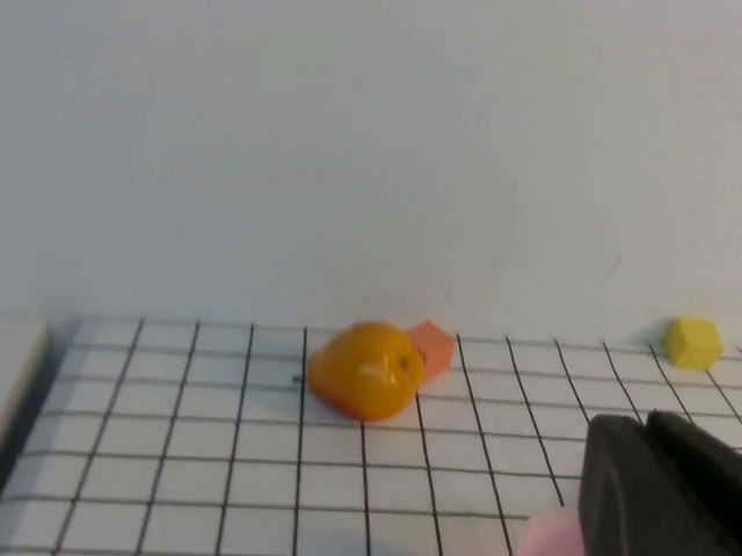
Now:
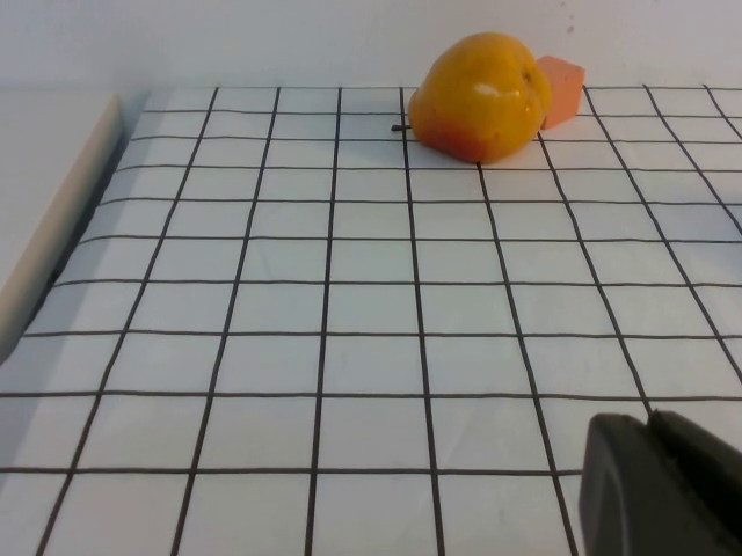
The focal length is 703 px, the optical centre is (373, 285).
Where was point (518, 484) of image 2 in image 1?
out of view
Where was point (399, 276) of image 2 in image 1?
[280, 550]
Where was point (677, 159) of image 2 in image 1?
[524, 423]
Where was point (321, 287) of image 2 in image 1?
out of view
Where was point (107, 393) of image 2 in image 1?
out of view
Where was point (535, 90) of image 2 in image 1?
[408, 374]
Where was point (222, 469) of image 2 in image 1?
out of view
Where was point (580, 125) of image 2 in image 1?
[450, 379]
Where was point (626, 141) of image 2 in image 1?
[485, 400]
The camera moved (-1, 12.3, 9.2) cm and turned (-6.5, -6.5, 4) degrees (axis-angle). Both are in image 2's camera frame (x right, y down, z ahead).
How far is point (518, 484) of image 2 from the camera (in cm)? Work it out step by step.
Match in image 1: out of view, so can't triangulate
Depth by eye ~ 27.9 cm
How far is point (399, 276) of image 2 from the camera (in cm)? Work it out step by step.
Match in image 1: (280, 550)
Lens distortion: small
Corrected for the turn = (280, 550) rotated by (6.5, 6.5, -4) degrees = (377, 464)
Parallax in y = 464 - 276 = 188 px
Pixels from centre = 464 - 285 = 179 px
Depth = (focal length * move down - pixels from centre * move ahead) / parallax = (703 * 12.3 - 179 * 9.2) / 188 = (8646.9 - 1646.8) / 188 = 7000.1 / 188 = 37.2 cm
